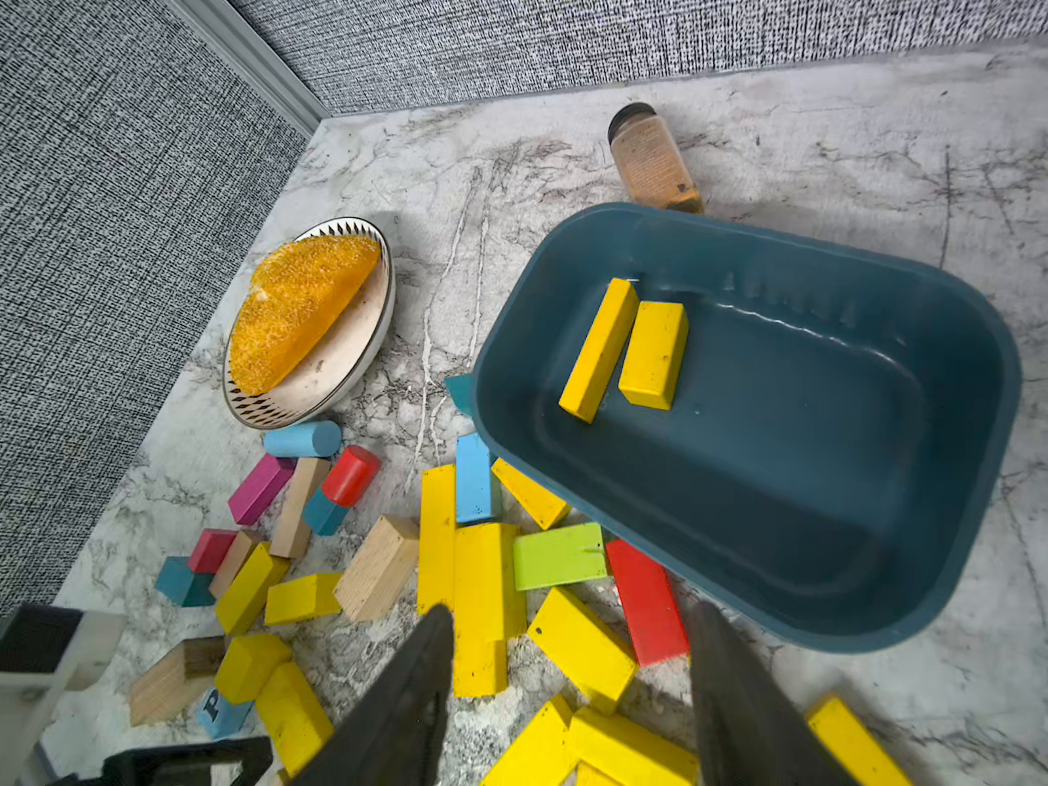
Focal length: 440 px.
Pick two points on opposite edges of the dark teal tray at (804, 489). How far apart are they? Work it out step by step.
Real size: about 16.7 cm
Edges: (676, 573), (810, 239)
Size in pixels = sqrt((810 - 676)^2 + (573 - 239)^2) = 360 px
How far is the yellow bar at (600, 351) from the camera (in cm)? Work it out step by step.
Real size: about 9.1 cm
Edges: (574, 414), (629, 283)
Size in pixels = sqrt((629 - 574)^2 + (414 - 283)^2) = 142 px
Distance = focal length * real size / size in pixels = 440 * 9.1 / 142 = 28.2 cm
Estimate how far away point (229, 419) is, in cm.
47.1
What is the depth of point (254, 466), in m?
0.408
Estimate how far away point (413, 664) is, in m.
0.074
